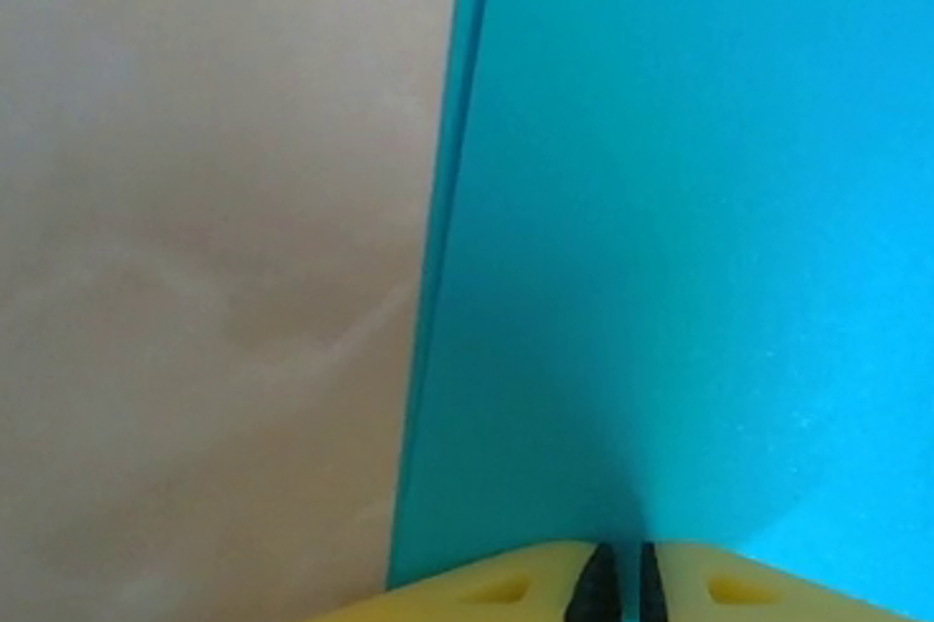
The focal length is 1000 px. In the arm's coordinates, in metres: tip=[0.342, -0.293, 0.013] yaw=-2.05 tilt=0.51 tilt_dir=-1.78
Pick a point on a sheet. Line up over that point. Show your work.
Sheet: at (876, 112)
Where the gripper would land: (616, 586)
Gap right in the picture ≈ 0.025 m
Gap up in the picture ≈ 0.043 m
Picture right, in the arm's axes = (cos(yaw), sin(yaw)) = (cos(-2.05), sin(-2.05)) = (-0.461, -0.887)
Picture up, in the arm's axes = (-sin(yaw), cos(yaw)) = (0.887, -0.461)
Move = gap right × picture right + gap up × picture up = 0.025 × (-0.461, -0.887) + 0.043 × (0.887, -0.461) = (0.027, -0.042) m
Goal = tip + move = (0.342, -0.293) + (0.027, -0.042) = (0.369, -0.335) m
Length of the move = √(0.027² + (-0.042)²) = 0.050 m
Lined up already (within 0.02 m)? 0.050 ≥ 0.02, so no
